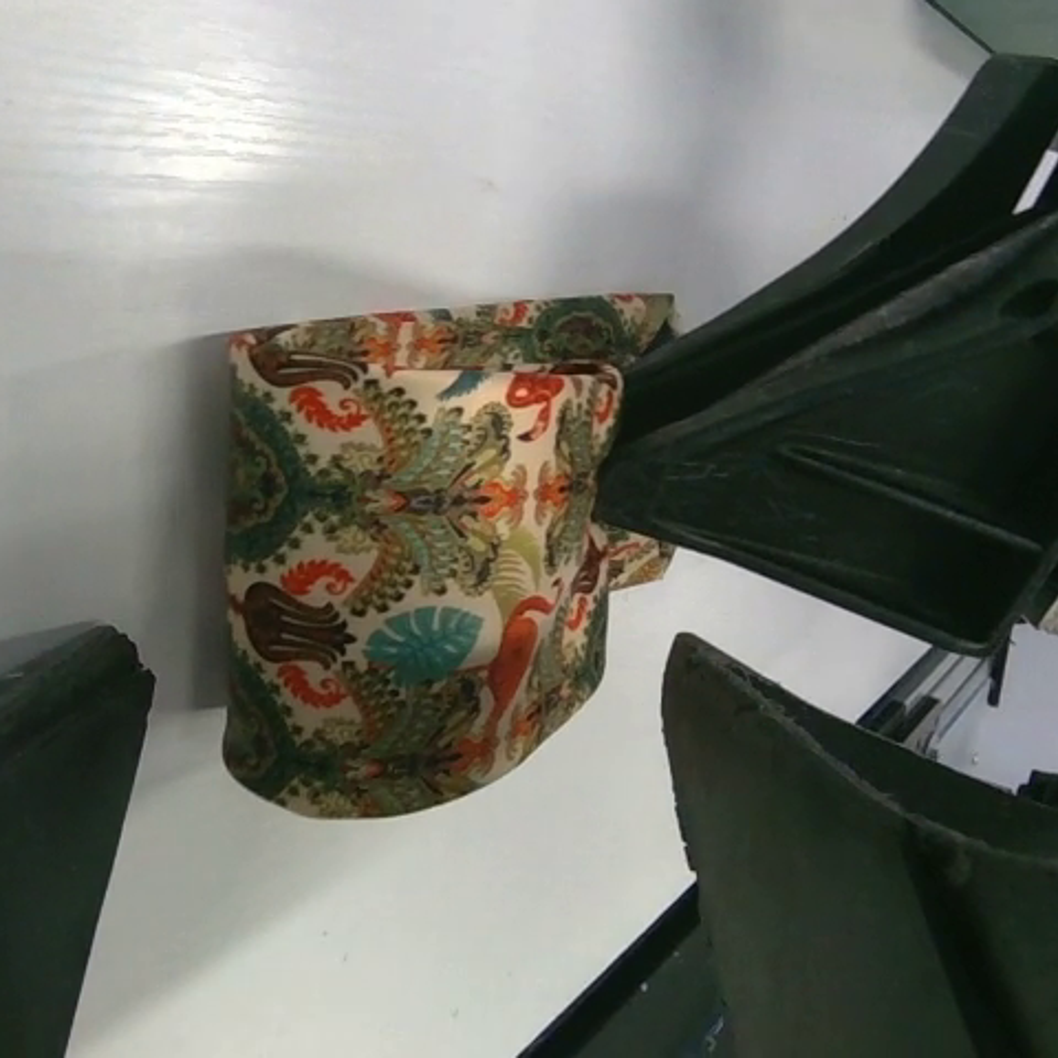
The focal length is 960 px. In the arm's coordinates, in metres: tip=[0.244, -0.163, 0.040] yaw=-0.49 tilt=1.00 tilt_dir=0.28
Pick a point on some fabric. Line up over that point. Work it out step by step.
Fabric: at (424, 563)
Where the gripper would land: (397, 646)
Offset right in the image ~ 0.001 m
Offset up in the image ~ 0.014 m
Image right, in the arm's axes = (cos(yaw), sin(yaw)) = (cos(-0.49), sin(-0.49)) = (0.882, -0.471)
Image up, in the arm's axes = (-sin(yaw), cos(yaw)) = (0.471, 0.882)
Move = offset right * image right + offset up * image up = 0.001 * (0.882, -0.471) + 0.014 * (0.471, 0.882) = (0.007, 0.012) m
Goal = tip + move = (0.244, -0.163) + (0.007, 0.012) = (0.251, -0.151) m
Distance to move = sqrt(0.007**2 + 0.012**2) = 0.014 m
Lined up before moving (within 0.02 m)? 0.014 < 0.02, so yes
